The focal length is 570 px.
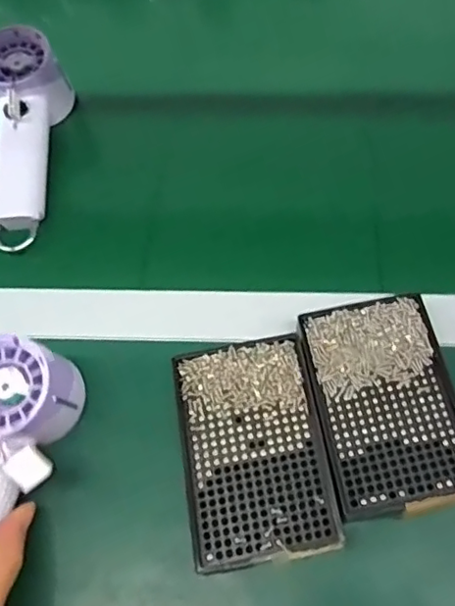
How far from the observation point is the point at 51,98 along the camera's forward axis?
1.718 feet

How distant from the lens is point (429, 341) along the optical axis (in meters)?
0.38

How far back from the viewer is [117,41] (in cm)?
72.9

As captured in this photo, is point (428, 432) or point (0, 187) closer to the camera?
point (428, 432)

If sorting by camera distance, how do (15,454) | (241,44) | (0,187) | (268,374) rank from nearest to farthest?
(15,454), (268,374), (0,187), (241,44)

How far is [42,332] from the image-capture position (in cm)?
42.8

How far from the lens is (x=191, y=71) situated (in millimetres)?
731

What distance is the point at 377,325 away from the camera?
1.262 ft

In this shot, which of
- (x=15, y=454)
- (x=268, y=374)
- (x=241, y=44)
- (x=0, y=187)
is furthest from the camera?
(x=241, y=44)

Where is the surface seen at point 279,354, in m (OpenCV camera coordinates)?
(0.036, 0.035, 0.384)

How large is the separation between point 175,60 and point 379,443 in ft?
1.84

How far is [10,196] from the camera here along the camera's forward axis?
1.553ft

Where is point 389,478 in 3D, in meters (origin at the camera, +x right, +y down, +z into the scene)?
(0.101, 0.109, 0.346)

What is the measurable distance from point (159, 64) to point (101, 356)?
1.521 feet

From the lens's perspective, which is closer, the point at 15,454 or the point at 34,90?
the point at 15,454

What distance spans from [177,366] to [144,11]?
1.629ft

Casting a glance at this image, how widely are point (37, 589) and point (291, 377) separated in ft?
0.66

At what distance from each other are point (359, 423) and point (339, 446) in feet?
0.07

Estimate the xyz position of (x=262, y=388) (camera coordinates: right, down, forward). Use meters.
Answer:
(0.024, 0.057, 0.379)

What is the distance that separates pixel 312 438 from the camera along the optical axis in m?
0.36

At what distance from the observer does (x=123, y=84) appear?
0.77 m

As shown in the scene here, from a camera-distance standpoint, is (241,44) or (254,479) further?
(241,44)

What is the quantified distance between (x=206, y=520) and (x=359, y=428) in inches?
4.38
